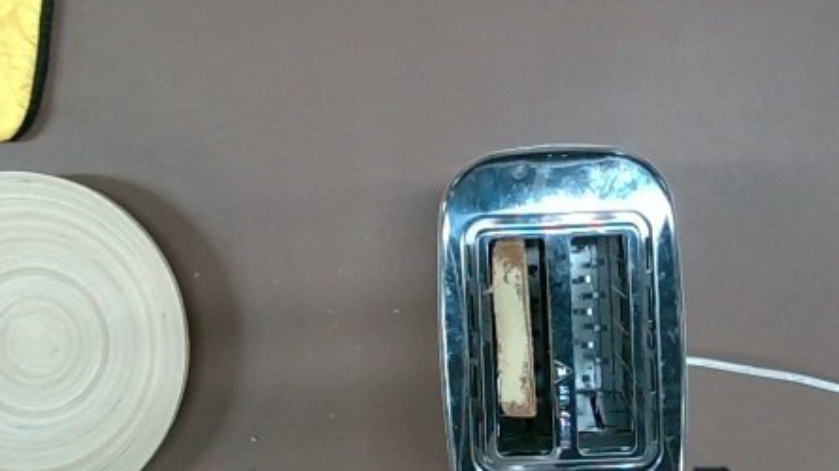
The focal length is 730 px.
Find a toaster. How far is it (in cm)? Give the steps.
Location: (559, 206)
Opposite edges: (439, 347), (682, 336)
Span in the image = √((682 − 439)² + (347 − 336)²) = 243 px
Real span ≈ 15.4 cm
Distance from the camera = focal length × real span / span in the image = 730 × 15.4 / 243 = 46.3 cm
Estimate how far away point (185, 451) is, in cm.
64.8
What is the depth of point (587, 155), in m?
0.462
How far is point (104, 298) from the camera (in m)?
0.626
